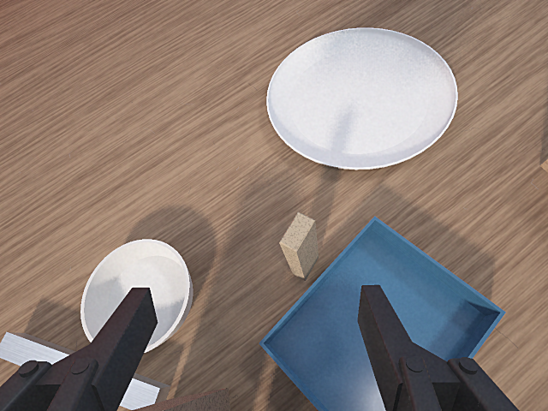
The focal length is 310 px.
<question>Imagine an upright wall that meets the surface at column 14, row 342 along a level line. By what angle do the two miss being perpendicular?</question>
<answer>0°.</answer>
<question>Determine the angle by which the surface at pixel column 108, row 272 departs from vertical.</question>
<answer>16°.</answer>
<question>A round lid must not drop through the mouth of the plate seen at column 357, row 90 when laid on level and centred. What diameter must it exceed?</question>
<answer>20.8 centimetres.</answer>
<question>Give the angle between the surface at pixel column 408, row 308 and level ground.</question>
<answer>0°.</answer>
